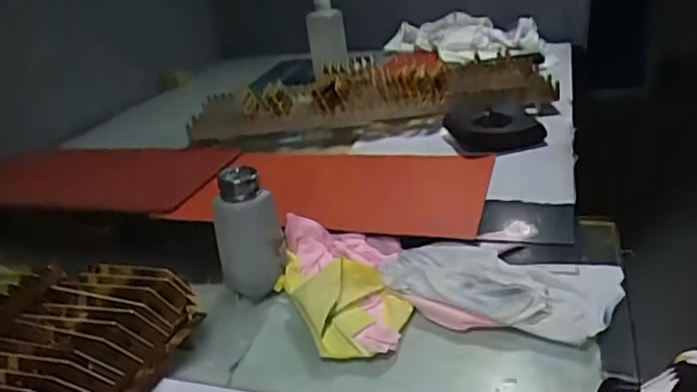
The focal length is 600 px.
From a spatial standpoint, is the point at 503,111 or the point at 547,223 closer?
the point at 547,223

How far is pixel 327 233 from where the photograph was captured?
2.198 ft

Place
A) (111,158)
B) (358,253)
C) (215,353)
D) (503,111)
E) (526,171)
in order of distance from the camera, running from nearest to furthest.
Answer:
1. (215,353)
2. (358,253)
3. (526,171)
4. (503,111)
5. (111,158)

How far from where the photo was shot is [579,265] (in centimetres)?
58.4

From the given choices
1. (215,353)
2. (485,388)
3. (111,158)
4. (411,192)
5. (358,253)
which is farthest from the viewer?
(111,158)

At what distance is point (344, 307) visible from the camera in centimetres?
55.7

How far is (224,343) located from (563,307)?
12.16 inches

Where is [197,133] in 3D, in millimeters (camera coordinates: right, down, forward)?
(-258, -106, 1025)

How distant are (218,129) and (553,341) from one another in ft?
2.234

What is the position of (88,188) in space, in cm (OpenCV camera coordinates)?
(-47.1, -1.3, 108.5)

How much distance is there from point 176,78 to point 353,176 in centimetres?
87.2

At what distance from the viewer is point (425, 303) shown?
1.821 feet

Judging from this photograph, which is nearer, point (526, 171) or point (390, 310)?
point (390, 310)

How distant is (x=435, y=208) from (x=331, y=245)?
0.151 metres

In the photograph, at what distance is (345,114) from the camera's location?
1000 millimetres

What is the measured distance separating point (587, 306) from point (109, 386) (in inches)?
15.70

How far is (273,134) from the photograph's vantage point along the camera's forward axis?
99.0 centimetres

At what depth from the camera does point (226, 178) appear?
1.937ft

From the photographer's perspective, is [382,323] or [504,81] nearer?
[382,323]

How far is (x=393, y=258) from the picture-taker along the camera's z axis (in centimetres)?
62.2

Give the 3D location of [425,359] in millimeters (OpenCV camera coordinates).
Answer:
(64, 137, 502)

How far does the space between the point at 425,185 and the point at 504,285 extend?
0.188 meters

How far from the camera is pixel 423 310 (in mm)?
554
